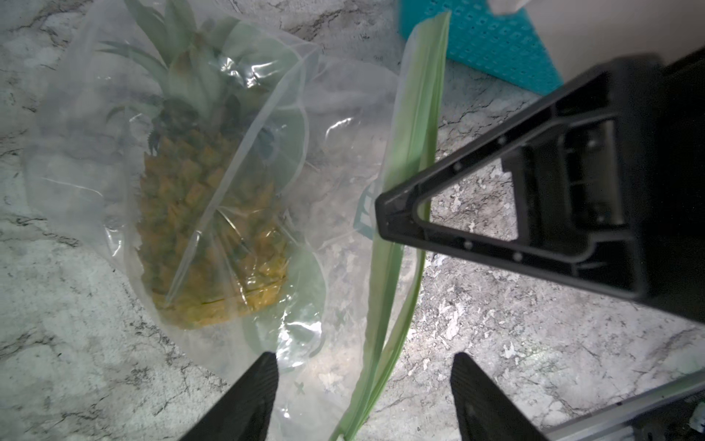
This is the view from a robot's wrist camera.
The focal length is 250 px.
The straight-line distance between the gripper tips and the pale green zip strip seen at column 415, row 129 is 8.6 cm.
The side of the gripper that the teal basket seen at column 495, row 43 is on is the right.
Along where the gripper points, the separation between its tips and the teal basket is 20.8 cm.
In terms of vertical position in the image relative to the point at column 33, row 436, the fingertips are further up.
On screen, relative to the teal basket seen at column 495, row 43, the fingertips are lower.
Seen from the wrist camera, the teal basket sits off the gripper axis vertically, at 12.5 cm up.
